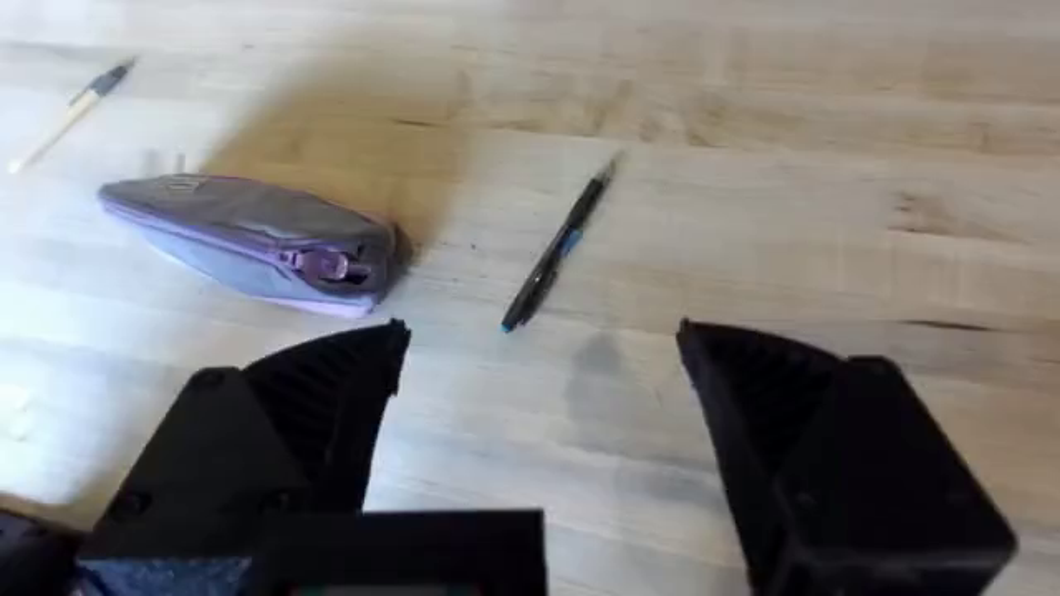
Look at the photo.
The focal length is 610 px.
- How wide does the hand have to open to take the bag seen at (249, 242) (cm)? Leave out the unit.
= 8
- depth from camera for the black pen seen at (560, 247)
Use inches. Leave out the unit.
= 18
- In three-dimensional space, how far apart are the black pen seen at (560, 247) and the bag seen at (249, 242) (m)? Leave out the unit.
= 0.21
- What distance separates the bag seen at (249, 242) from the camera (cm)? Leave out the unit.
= 40
